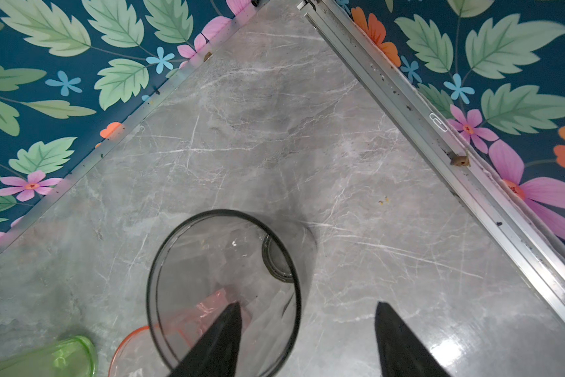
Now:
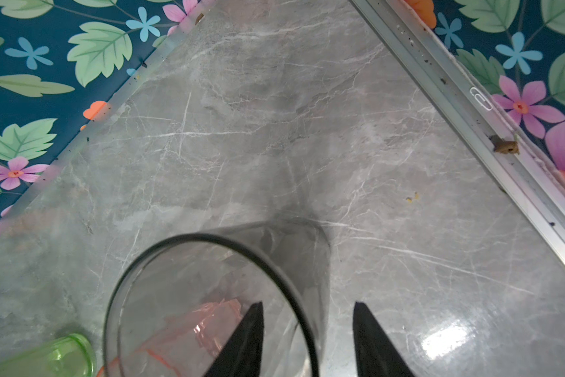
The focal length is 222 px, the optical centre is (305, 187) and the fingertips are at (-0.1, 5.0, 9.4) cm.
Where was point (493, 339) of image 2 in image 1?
[453, 318]
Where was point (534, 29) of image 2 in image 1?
[465, 71]
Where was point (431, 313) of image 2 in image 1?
[402, 299]
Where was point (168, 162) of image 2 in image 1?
[176, 174]
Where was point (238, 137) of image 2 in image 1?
[238, 152]
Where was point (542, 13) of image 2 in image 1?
[468, 61]
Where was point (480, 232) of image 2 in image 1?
[438, 228]
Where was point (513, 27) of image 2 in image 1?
[452, 69]
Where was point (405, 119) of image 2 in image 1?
[375, 138]
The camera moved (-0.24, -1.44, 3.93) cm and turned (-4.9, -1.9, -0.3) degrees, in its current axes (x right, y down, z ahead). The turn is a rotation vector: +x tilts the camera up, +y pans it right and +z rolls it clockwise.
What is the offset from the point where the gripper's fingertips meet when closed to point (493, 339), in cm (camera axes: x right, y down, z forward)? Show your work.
In image 1: (453, 318)
Lens distortion: small
Without the rotation = (453, 318) rotated by (4.9, 1.9, 0.3) degrees = (456, 297)
Shift in y = 297 - 339 = -42 px
Pixels from centre = 297 - 187 = 110 px
Depth = (focal length * move down - pixels from centre * move ahead) / shift = (222 * (-1.44) - 110 * 3.93) / (-42) = (-319.68 - 432.3) / (-42) = -751.98 / (-42) = 17.9 cm
Right of the camera ≈ 15.1 cm
Down from the camera ≈ 11.6 cm
From the fingertips = (right, down, depth) - fingertips = (15.1, 11.6, 17.9) - (-0.1, 5.0, 9.4) = (15.2, 6.6, 8.5) cm
Between the fingers? no
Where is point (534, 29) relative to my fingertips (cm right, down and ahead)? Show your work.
In image 1: (465, 71)
Lens distortion: small
Without the rotation = (465, 71) rotated by (4.9, 1.9, 0.3) degrees = (486, 43)
Shift in x = 486 - 534 = -48 px
Pixels from centre = 486 - 305 = 181 px
Depth = (focal length * move right - pixels from centre * move ahead) / shift = (222 * (-0.24) - 181 * 3.93) / (-48) = (-53.28 - 711.33) / (-48) = -764.61 / (-48) = 15.9 cm
Right of the camera ≈ 16.4 cm
Down from the camera ≈ -10.8 cm
From the fingertips = (right, down, depth) - fingertips = (16.4, -10.8, 15.9) - (-0.1, 5.0, 9.4) = (16.5, -15.8, 6.5) cm
Between the fingers? no
